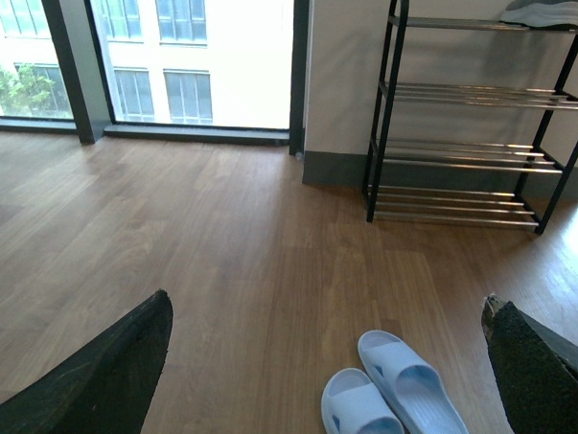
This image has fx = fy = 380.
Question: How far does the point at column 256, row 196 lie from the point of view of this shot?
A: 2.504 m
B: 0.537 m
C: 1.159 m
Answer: C: 1.159 m

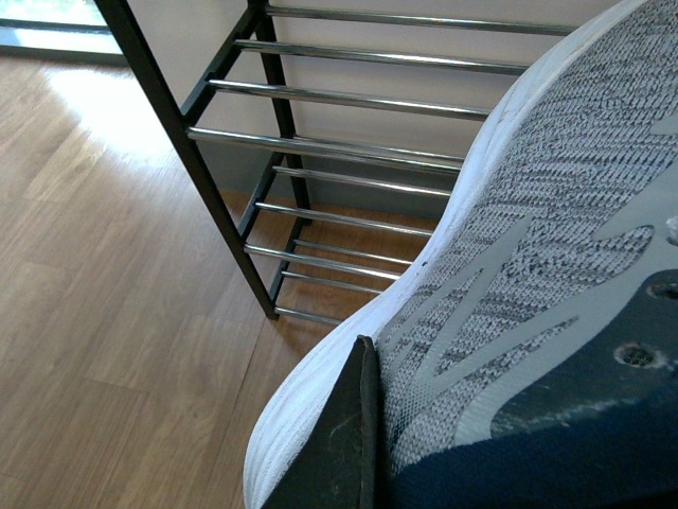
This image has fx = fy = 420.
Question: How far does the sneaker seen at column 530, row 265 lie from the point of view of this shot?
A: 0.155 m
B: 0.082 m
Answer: B: 0.082 m

